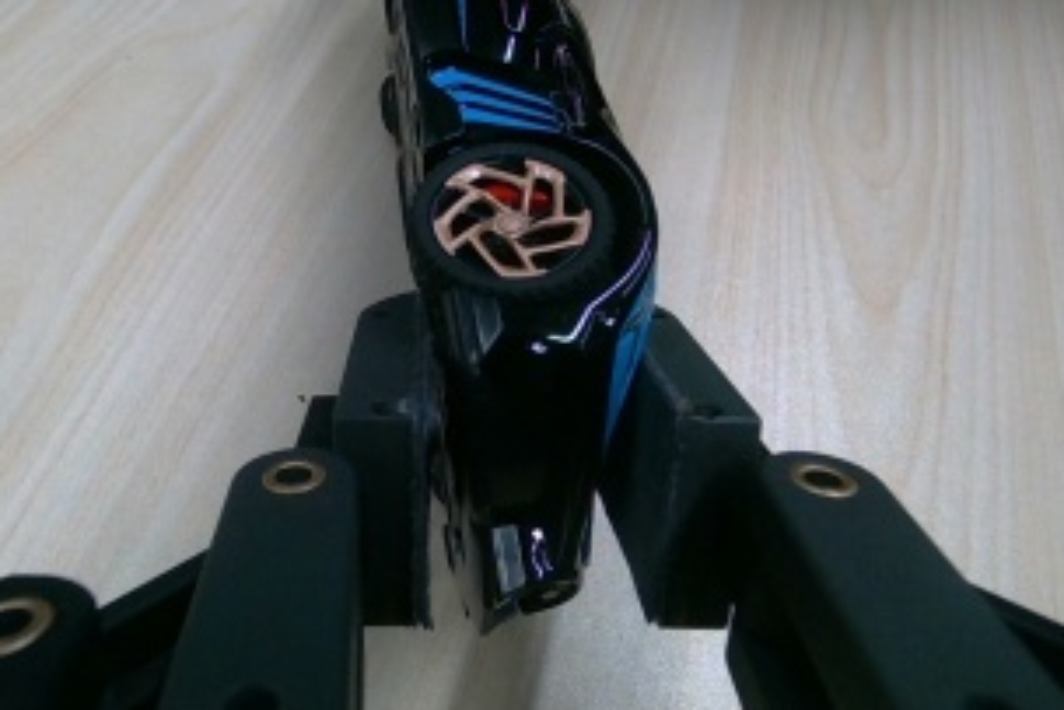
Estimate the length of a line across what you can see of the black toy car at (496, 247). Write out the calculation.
True size: about 2.4 cm
Endpoints: (410, 260), (653, 226)
Size in the image = sqrt((653 - 410)^2 + (260 - 226)^2) = 245 px
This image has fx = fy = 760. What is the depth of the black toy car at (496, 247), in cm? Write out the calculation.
Depth = focal length * true size / size in the image = 760 * 2.4 / 245 = 7.4 cm
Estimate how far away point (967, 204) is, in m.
0.175
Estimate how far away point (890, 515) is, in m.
0.065
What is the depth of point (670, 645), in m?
0.119
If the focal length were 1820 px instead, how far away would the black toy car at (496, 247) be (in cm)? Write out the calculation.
Depth = focal length * true size / size in the image = 1820 * 2.4 / 245 = 17.8 cm
